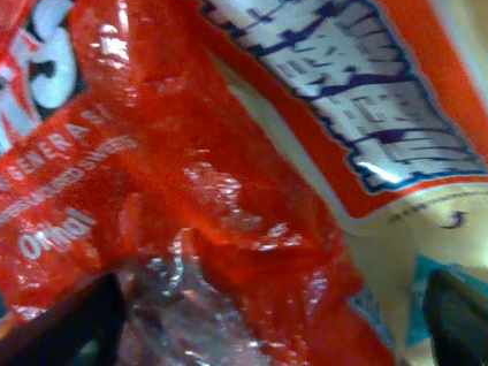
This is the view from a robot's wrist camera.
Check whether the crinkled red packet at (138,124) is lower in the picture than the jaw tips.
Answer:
no
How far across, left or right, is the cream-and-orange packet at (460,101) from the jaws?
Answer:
right by 3.3 centimeters
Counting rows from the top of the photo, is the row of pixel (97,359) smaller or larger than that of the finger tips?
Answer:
larger
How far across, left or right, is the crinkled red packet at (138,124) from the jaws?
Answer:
left by 2.7 centimeters
